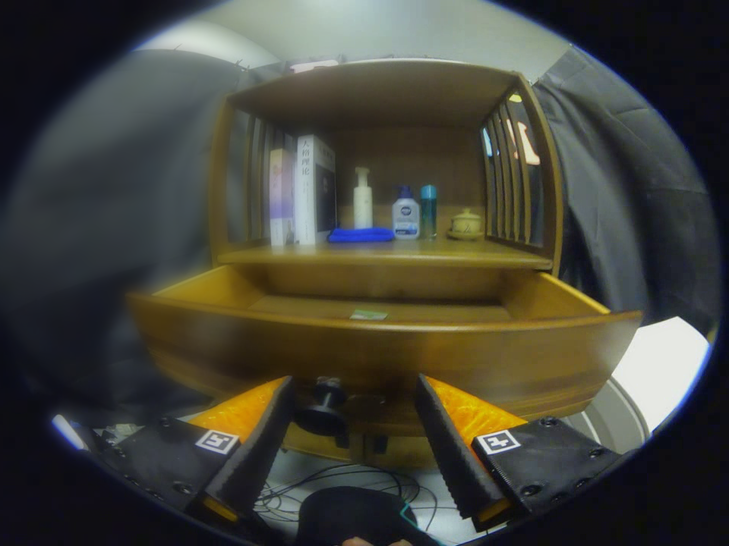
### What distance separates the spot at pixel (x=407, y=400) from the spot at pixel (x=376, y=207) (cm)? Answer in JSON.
{"value_cm": 59.2}

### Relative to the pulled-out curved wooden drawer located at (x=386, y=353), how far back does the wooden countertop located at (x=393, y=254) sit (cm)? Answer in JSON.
{"value_cm": 19.8}

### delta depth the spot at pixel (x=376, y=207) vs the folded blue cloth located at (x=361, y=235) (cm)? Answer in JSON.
{"value_cm": 14.4}

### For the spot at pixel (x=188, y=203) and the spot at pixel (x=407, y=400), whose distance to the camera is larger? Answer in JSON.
{"value": "spot at pixel (x=188, y=203)"}

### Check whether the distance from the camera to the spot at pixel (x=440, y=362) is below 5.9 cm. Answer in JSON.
{"value": false}

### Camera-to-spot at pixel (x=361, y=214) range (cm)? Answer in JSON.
{"value_cm": 56.1}

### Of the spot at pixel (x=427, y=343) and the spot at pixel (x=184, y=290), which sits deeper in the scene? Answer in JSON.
{"value": "spot at pixel (x=184, y=290)"}

